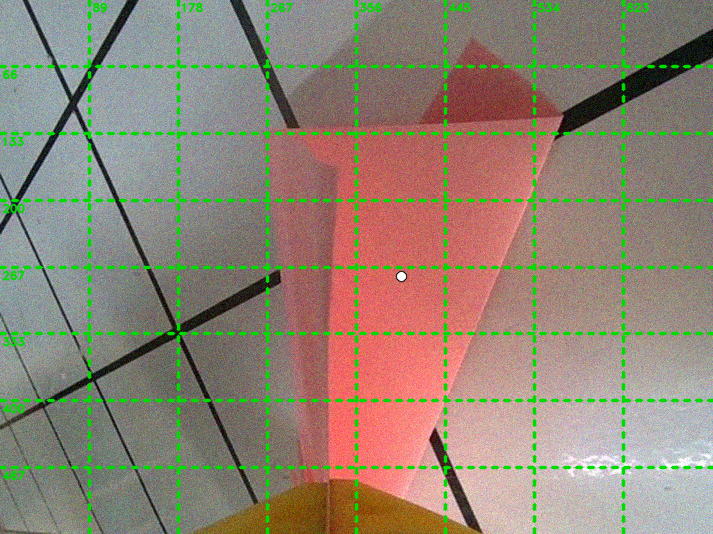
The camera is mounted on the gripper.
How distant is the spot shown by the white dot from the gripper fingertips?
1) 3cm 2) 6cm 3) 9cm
2
